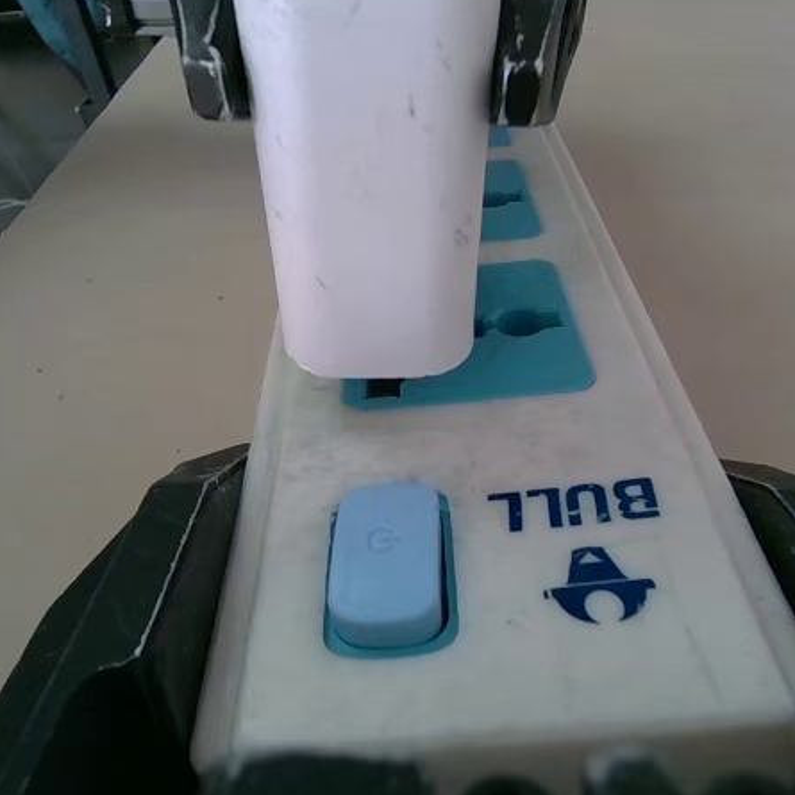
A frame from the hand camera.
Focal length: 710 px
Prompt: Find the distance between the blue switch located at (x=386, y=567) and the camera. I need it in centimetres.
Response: 6.8 cm

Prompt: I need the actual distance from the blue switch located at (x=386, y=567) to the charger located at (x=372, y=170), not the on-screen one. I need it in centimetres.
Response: 3.8 cm

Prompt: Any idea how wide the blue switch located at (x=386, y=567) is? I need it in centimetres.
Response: 1.1 cm

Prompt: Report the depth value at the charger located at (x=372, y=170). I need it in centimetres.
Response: 6.8 cm

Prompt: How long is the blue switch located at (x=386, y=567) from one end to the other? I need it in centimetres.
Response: 1.7 cm

